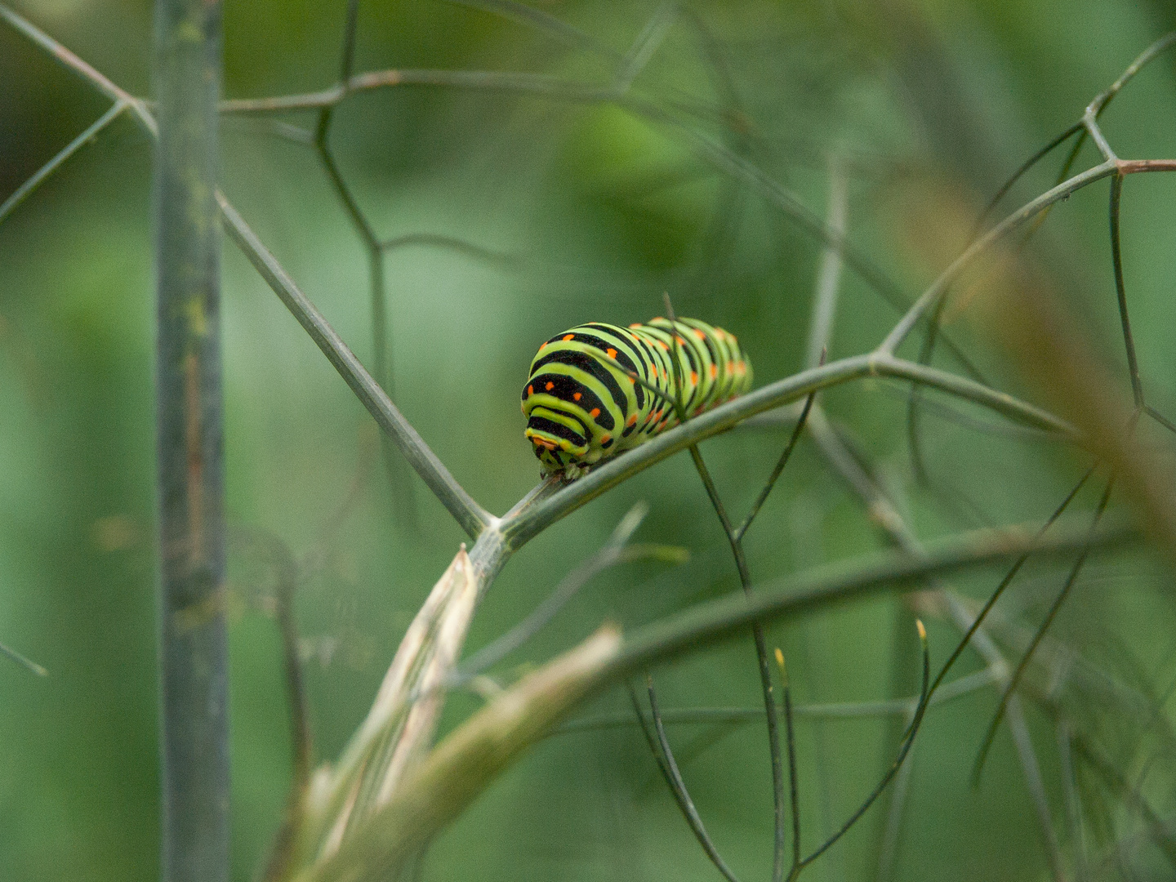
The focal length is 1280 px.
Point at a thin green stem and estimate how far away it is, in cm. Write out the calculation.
Location: (358, 379)
Endpoints: (216, 195), (480, 532)
Apparent span = sqrt((480 - 216)**2 + (532 - 195)**2) = 428 px
Physical span ~ 4.0 cm
Depth = focal length * physical span / apparent span = 1280 * 4.0 / 428 = 12.0 cm
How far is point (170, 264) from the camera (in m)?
0.09
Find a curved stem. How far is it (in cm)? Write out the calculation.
Location: (755, 406)
Endpoints: (501, 523), (1061, 420)
Apparent span = sqrt((1061 - 501)**2 + (523 - 420)**2) = 569 px
Physical span ~ 5.1 cm
Depth = focal length * physical span / apparent span = 1280 * 5.1 / 569 = 11.5 cm
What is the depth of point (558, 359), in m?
0.16
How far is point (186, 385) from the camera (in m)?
0.10
